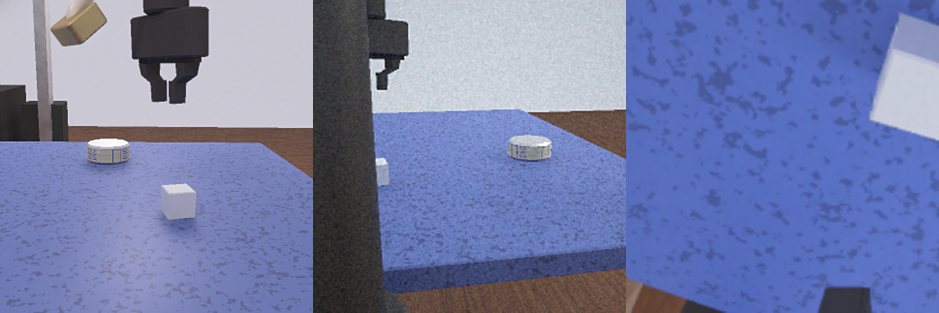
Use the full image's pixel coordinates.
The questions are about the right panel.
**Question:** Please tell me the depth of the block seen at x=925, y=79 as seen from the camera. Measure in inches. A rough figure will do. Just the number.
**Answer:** 8

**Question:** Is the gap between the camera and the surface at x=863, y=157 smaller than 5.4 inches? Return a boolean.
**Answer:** False

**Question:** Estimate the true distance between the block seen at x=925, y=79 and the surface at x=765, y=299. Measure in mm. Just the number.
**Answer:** 232

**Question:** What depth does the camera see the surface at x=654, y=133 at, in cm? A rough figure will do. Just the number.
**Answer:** 31

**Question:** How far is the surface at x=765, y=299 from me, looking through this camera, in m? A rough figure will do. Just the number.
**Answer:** 0.39

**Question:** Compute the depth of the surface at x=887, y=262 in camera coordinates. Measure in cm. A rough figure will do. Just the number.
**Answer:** 33

